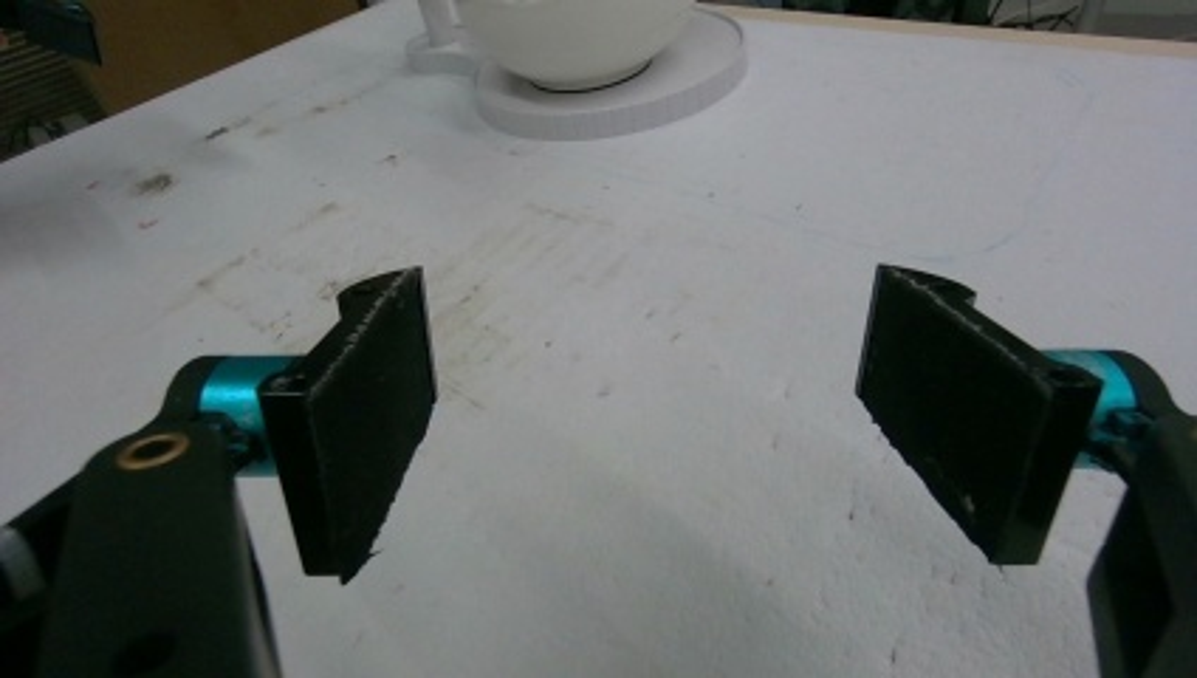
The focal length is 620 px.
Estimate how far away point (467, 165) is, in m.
0.32
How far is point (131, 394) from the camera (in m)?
0.23
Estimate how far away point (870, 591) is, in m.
0.14
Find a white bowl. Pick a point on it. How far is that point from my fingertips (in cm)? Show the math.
Where the fingertips would meet: pixel (646, 374), depth ≈ 11.2 cm
White bowl: pixel (571, 43), depth ≈ 29.5 cm
Forward = object depth - fingertip depth = 29.5 - 11.2 = 18.3 cm
Right of the fingertips ≈ -2.1 cm
Down from the fingertips ≈ -14.8 cm
Straight-line distance = √(forward² + right² + down²) = √(18.3² + (-2.1)² + (-14.8)²) = 23.6 cm
